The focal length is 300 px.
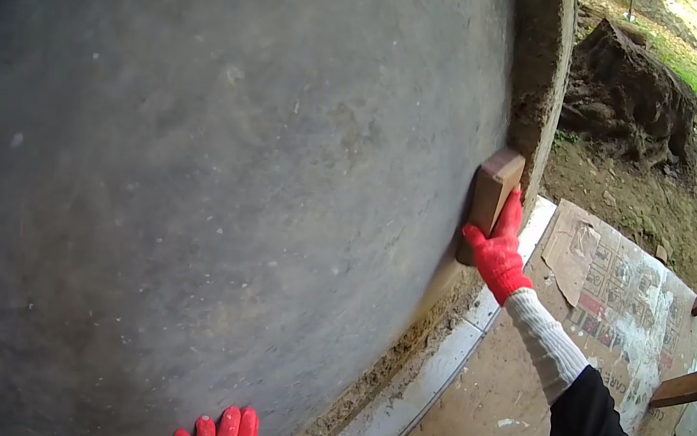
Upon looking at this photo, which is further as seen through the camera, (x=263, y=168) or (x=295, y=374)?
(x=295, y=374)

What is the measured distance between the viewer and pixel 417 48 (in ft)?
0.599

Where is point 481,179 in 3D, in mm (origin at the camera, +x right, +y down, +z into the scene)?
(172, -54, 356)

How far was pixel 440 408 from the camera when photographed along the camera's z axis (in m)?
0.442

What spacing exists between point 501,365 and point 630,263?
17.31 inches

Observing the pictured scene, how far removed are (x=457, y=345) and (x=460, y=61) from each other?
500mm

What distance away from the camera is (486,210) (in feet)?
1.225

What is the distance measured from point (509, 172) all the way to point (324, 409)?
0.472 m

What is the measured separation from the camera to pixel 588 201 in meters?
0.667

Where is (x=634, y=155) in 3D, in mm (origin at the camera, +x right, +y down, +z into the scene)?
(1028, -278, 677)

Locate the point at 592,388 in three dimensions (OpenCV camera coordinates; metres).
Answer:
(0.270, 0.180, 0.199)

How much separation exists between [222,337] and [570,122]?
1.136 m

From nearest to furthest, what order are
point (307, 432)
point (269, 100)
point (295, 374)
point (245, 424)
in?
point (269, 100) → point (245, 424) → point (295, 374) → point (307, 432)

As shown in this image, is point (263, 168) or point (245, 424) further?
point (245, 424)

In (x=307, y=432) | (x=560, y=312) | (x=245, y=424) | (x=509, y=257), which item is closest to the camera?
(x=245, y=424)

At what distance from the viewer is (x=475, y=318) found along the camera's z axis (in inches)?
20.98

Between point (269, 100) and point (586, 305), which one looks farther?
point (586, 305)

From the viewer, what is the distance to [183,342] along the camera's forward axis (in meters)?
0.163

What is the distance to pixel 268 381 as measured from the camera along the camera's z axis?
25.7 centimetres

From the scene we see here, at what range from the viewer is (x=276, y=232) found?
18.2 cm

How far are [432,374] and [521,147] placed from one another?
0.437 m

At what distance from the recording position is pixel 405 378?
0.500 meters

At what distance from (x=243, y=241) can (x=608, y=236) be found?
78.7 centimetres
